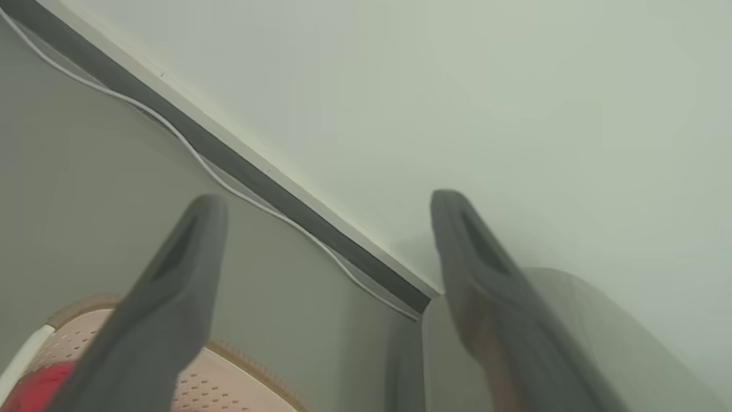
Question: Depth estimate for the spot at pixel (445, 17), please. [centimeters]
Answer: around 61.7 cm

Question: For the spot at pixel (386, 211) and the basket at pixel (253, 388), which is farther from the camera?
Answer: the spot at pixel (386, 211)

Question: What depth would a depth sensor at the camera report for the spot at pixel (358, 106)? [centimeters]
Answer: around 71.7 cm

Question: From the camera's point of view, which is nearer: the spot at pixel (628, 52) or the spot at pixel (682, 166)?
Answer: the spot at pixel (628, 52)

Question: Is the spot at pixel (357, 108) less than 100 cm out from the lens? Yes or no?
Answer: yes

